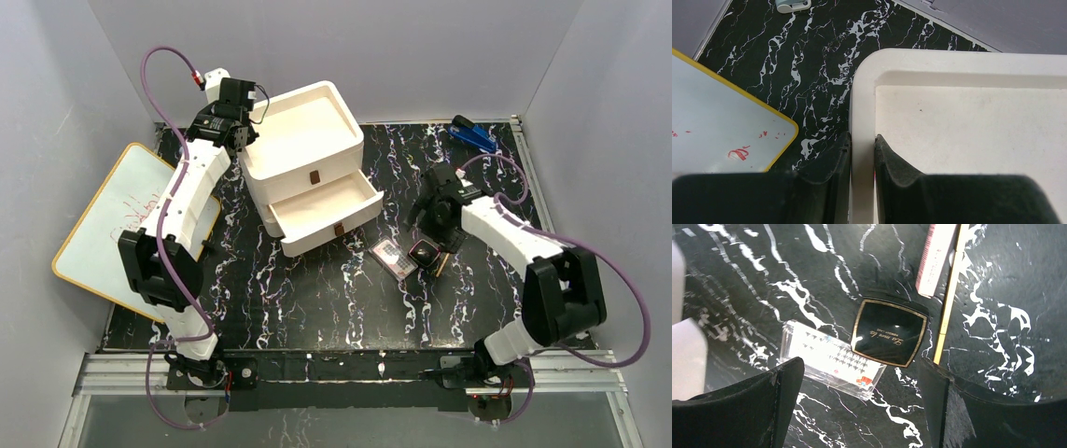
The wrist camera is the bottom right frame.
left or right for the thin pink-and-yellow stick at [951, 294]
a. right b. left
a.
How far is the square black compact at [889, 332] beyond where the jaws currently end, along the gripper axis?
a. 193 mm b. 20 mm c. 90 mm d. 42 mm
d.
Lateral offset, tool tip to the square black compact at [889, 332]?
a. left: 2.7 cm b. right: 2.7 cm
b.
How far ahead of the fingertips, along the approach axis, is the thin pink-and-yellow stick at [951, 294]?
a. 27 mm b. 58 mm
b.
